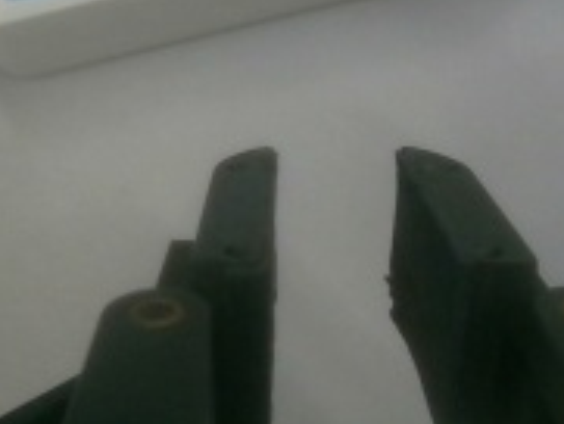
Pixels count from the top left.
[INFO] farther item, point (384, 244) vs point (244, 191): Point (384, 244).
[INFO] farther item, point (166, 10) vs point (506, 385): Point (166, 10).
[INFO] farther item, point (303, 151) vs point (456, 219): Point (303, 151).
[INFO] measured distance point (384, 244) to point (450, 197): 3 in.
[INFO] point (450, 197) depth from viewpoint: 3 in.
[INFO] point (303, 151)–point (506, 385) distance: 4 in.
